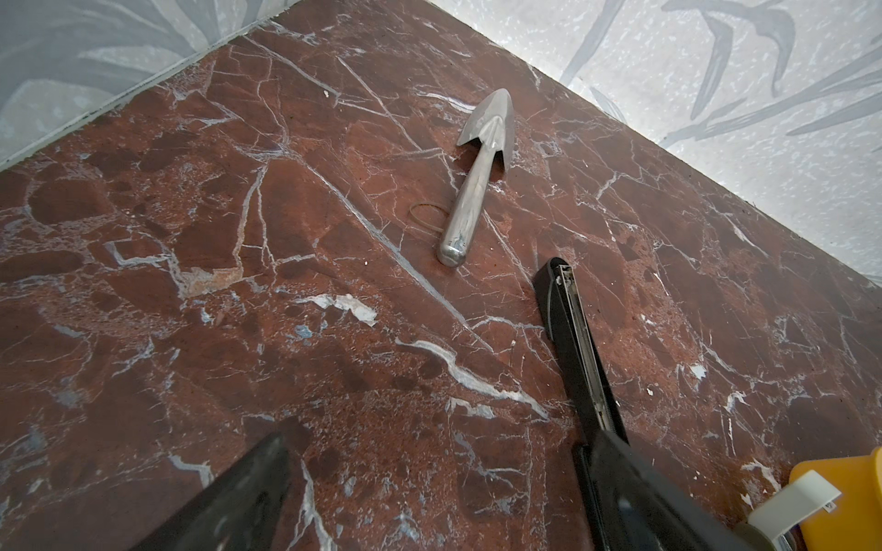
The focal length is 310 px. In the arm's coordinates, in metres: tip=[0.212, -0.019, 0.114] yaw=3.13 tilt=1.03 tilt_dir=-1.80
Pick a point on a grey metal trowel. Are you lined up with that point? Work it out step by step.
Grey metal trowel: at (491, 119)
Going straight down, the gripper lands at: (373, 459)
Gap right in the image: about 0.094 m
Gap up in the image: about 0.306 m
Image right, in the arm's axes = (cos(yaw), sin(yaw)) = (cos(3.13), sin(3.13)) = (-1.000, 0.012)
Image up, in the arm's axes = (-sin(yaw), cos(yaw)) = (-0.012, -1.000)
Move = gap right * image right + gap up * image up = 0.094 * (-1.000, 0.012) + 0.306 * (-0.012, -1.000) = (-0.098, -0.305) m
Target = tip + move = (0.212, -0.019) + (-0.098, -0.305) = (0.114, -0.324) m
Length of the move = sqrt((-0.098)^2 + (-0.305)^2) = 0.320 m
Lined up (within 0.02 m)? 0.320 >= 0.02, so no
